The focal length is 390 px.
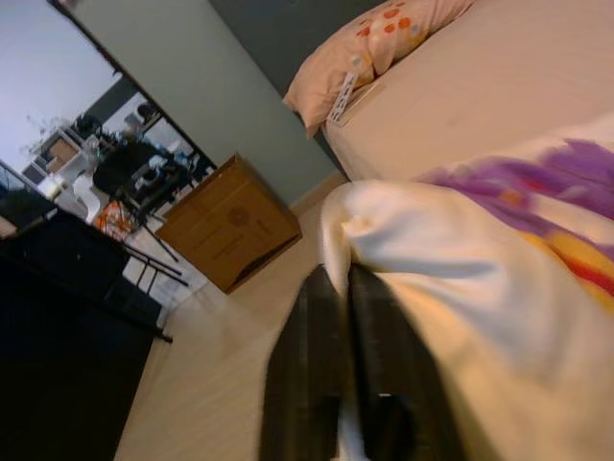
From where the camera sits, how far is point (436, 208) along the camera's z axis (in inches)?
4.16

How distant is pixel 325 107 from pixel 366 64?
162 mm

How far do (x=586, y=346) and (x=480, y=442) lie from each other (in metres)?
0.037

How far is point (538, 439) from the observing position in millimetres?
79

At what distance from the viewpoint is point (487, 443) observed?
0.241 ft

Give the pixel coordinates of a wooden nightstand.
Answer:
(231, 231)

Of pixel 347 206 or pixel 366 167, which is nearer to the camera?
pixel 347 206

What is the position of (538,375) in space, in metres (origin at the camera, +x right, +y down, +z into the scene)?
(0.050, 0.032, 0.084)

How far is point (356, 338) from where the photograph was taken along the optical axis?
82mm

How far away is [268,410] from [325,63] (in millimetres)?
1192

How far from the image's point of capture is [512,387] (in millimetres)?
82

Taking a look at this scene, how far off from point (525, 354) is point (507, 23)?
946mm

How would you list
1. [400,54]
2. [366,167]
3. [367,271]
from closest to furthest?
1. [367,271]
2. [366,167]
3. [400,54]

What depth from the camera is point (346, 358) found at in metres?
0.073

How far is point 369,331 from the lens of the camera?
0.078 m

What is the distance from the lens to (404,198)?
0.353 ft

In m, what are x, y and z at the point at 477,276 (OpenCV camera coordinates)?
(0.041, 0.012, 0.094)

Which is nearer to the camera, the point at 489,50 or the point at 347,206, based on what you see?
the point at 347,206
